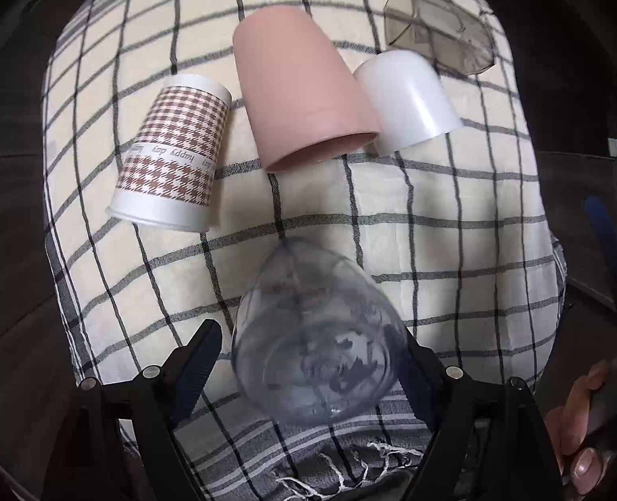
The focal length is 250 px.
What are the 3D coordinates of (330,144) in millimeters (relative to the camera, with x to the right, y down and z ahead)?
(16, -74, 160)

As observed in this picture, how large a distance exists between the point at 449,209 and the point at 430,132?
10.6 centimetres

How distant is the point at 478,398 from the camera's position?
2.09 inches

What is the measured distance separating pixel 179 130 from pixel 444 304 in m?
0.271

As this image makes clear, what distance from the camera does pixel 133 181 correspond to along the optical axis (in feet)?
0.338

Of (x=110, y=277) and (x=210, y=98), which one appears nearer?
(x=210, y=98)

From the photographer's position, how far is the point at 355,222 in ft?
0.626

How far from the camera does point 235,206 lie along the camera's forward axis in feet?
0.579

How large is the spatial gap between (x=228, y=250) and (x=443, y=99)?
0.616 ft

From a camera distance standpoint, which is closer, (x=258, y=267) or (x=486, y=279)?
(x=258, y=267)

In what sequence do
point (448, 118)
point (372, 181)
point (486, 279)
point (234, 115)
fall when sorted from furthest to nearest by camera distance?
point (486, 279), point (372, 181), point (234, 115), point (448, 118)

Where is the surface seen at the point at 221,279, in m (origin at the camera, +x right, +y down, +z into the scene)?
(-0.071, 0.023, 0.189)

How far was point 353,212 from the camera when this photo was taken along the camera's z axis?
0.188 metres

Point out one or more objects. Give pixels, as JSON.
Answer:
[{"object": "clear cup", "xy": [318, 343]}]

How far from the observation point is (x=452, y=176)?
0.629 feet

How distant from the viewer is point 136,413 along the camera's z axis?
4.6cm

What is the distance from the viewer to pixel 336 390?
0.077 m

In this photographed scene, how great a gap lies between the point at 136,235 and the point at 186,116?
115 mm
